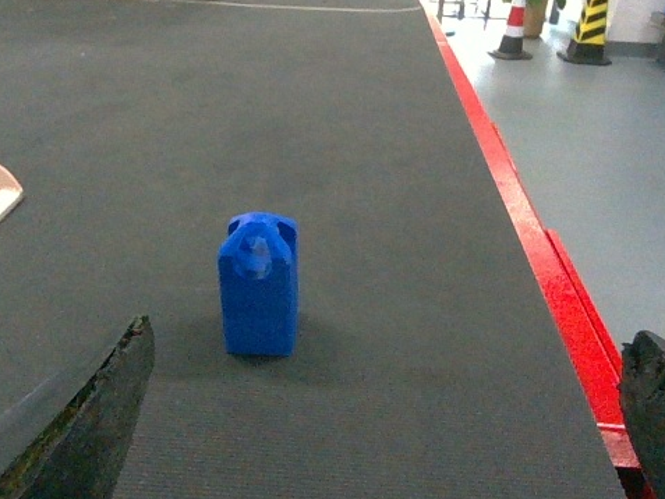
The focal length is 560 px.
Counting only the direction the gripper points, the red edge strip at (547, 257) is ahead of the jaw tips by 12.3 inches.
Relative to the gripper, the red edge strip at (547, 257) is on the right.
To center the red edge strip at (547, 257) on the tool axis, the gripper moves 6.8 inches right and 8.8 inches down.
